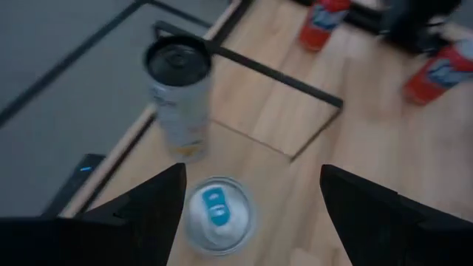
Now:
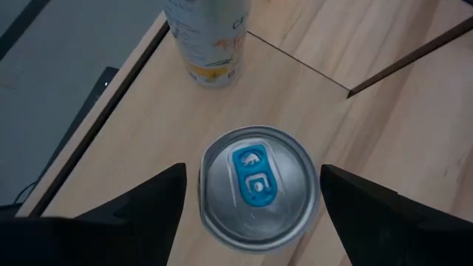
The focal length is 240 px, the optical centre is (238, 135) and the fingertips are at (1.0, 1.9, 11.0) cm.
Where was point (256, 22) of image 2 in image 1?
[218, 115]
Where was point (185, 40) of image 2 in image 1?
[168, 129]
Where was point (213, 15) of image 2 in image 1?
[188, 112]
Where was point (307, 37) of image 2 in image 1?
[257, 122]
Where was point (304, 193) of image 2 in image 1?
[247, 221]
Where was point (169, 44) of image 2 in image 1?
[154, 133]
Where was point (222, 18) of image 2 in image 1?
[194, 114]
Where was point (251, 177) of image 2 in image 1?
[214, 206]
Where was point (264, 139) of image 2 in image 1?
[223, 185]
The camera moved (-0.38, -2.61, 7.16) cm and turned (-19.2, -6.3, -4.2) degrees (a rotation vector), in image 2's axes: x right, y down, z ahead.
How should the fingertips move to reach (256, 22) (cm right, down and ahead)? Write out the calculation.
Match in image 1: (218, 115)
Lens distortion: small
Without the rotation = (218, 115) rotated by (19.2, 6.3, 4.2) degrees = (249, 28)
Parallax in x = 249 - 256 = -7 px, too small to triangulate
Depth by eye ≈ 30.5 cm
Right of the camera = (x - centre x) × depth / focal length = (256 - 238) × 30.5 / 240 = 2.3 cm
Down from the camera = (y - centre y) × depth / focal length = (22 - 135) × 30.5 / 240 = -14.4 cm
Offset = (right, down, depth) - fingertips = (2.3, -14.4, 30.5) - (1.0, 1.9, 11.0) = (1.3, -16.3, 19.5) cm
Between the fingers? no
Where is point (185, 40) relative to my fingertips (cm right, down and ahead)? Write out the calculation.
Match in image 1: (168, 129)
Lens distortion: small, but the shift is too small to rely on once the turn is undone
Depth by eye ≈ 15.6 cm
Right of the camera = (x - centre x) × depth / focal length = (185 - 238) × 15.6 / 240 = -3.4 cm
Down from the camera = (y - centre y) × depth / focal length = (40 - 135) × 15.6 / 240 = -6.2 cm
Offset = (right, down, depth) - fingertips = (-3.4, -6.2, 15.6) - (1.0, 1.9, 11.0) = (-4.4, -8.1, 4.6) cm
Between the fingers? no
